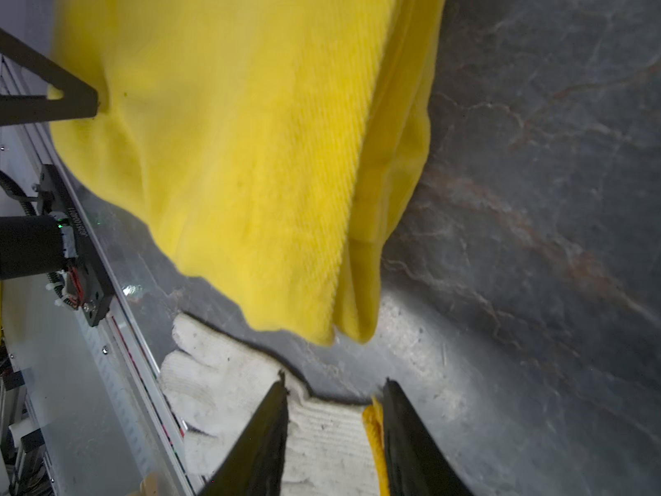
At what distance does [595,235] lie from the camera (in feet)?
0.30

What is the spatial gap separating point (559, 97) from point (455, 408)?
0.387 ft

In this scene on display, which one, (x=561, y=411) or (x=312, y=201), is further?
(x=561, y=411)

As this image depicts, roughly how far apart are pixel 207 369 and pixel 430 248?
184 mm

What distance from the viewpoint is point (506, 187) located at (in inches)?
4.03

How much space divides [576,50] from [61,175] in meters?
0.47

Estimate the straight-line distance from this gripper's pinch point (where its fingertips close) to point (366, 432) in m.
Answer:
0.06

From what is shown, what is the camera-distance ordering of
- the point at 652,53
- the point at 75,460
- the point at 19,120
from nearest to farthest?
the point at 652,53 < the point at 19,120 < the point at 75,460

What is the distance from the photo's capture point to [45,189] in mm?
339

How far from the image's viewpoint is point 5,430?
0.58 metres

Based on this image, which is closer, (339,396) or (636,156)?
(636,156)

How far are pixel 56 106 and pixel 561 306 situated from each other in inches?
9.59

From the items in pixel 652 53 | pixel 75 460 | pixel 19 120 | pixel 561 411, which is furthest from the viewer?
pixel 75 460

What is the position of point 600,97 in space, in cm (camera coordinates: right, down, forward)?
(8.5, -4.4, 8.7)

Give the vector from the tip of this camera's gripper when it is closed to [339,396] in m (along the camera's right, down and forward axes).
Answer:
(0.005, 0.027, 0.058)

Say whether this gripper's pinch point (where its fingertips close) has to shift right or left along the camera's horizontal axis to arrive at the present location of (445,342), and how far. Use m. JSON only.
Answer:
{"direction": "right", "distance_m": 0.049}

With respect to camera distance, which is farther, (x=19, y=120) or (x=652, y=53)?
(x=19, y=120)

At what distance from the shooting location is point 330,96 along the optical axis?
7.6 centimetres

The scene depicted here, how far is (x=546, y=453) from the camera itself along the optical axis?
107 millimetres

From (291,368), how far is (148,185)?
0.12 m

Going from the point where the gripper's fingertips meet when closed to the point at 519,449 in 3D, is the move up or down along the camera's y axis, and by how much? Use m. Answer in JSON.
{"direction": "down", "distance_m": 0.025}

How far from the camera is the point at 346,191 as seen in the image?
7.8 centimetres

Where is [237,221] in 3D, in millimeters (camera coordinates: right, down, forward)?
(-31, -8, 93)

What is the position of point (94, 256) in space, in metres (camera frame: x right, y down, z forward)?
(-0.256, 0.008, 0.301)

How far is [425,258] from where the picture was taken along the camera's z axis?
0.395 ft

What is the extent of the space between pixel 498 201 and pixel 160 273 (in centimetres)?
24.9

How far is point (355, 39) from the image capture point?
0.07 meters
